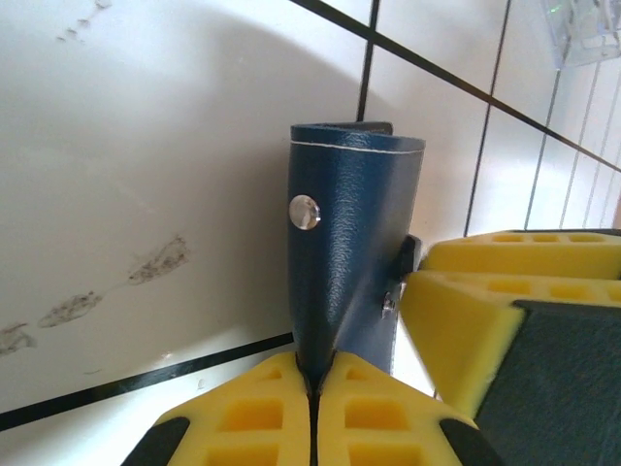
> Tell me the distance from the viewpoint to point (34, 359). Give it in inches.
3.0 inches
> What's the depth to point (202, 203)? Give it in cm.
9.5 centimetres
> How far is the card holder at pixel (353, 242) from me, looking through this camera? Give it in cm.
7.4 centimetres
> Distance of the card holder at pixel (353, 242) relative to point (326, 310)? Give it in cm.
1.4 centimetres
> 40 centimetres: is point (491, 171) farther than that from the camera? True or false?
False
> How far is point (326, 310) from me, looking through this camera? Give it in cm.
7.5 centimetres
